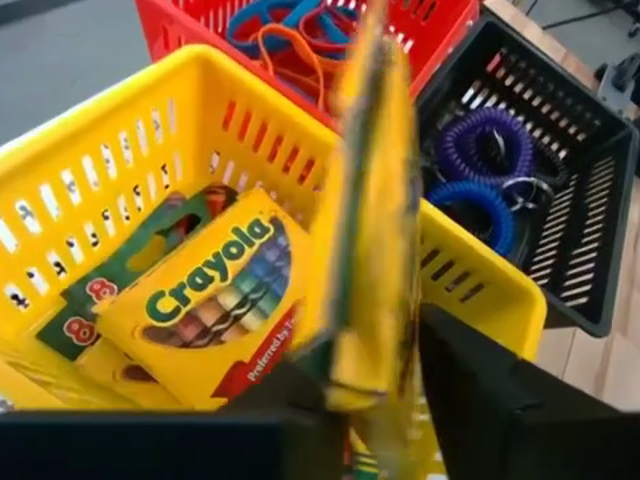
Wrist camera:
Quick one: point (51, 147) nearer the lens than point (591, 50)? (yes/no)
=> yes
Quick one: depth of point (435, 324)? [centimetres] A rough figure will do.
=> 9
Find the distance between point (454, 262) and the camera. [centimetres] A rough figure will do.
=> 15
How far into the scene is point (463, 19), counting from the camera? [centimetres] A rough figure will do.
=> 22
